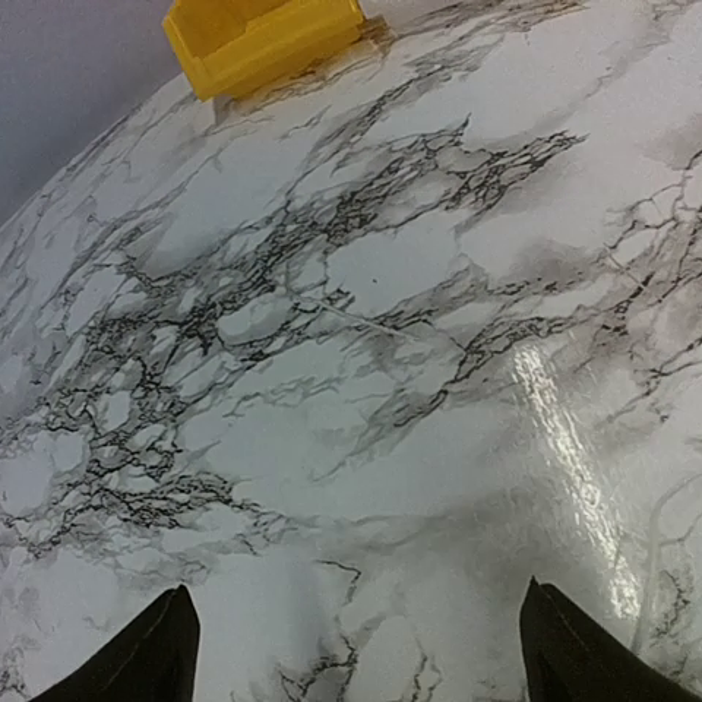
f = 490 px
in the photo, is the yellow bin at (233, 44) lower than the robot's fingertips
no

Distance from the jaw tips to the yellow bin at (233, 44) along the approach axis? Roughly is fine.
262 mm

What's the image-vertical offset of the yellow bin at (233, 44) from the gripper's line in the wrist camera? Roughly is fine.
up by 160 mm

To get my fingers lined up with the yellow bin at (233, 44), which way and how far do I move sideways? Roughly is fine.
left by 79 mm

